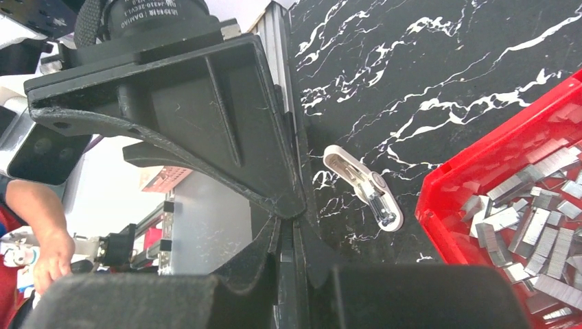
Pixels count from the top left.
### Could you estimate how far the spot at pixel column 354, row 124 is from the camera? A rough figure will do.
Around 0.40 m.

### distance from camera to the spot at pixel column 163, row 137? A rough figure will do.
Around 0.13 m.

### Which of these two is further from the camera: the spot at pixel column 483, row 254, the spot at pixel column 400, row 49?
The spot at pixel column 400, row 49.

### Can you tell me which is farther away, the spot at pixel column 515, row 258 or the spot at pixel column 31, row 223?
The spot at pixel column 31, row 223.

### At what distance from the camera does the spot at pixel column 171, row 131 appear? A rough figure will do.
Around 0.13 m.

